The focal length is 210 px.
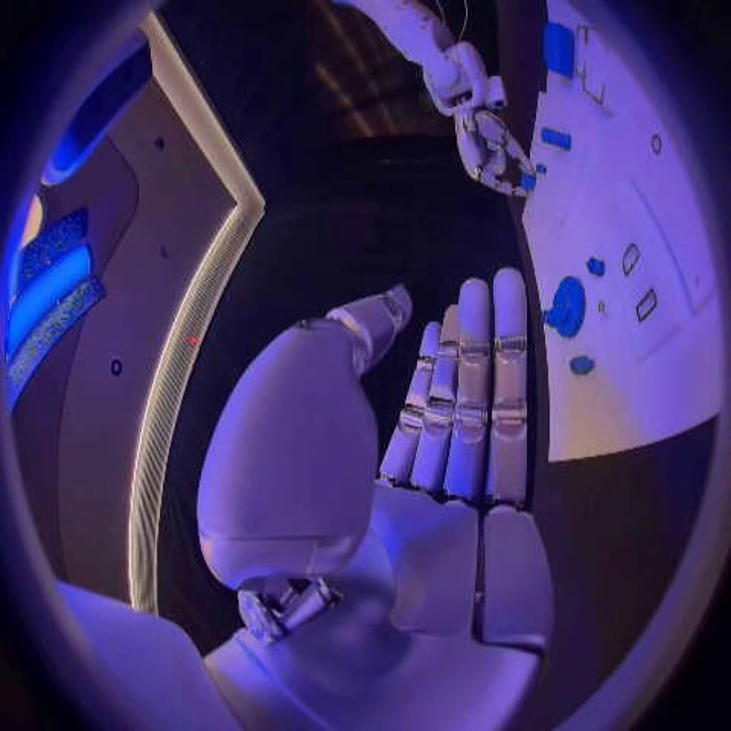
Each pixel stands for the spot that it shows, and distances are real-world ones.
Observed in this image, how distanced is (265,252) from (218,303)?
497mm

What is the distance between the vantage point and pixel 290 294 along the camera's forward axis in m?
1.042

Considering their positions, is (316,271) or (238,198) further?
(238,198)

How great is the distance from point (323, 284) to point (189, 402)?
1.137m

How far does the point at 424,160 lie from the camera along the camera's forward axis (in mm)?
1058

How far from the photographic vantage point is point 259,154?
126.9 centimetres

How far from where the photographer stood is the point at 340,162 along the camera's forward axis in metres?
1.246

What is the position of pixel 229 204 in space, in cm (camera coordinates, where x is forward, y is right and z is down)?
(139.0, -126.5, -115.4)

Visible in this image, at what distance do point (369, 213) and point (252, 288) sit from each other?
2.750 feet

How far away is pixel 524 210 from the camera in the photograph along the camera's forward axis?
1.042 ft

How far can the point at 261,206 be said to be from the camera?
5.267 feet

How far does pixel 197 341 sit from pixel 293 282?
2.725 ft

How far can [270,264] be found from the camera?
121.6cm

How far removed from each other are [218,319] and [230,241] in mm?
620

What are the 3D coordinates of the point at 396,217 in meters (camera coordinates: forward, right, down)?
(0.968, 0.144, -0.618)

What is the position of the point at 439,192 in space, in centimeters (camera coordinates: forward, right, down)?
(92.7, 37.9, -74.1)

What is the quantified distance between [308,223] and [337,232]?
0.304 m

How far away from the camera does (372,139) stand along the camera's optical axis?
1081mm

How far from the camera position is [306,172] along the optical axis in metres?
1.353
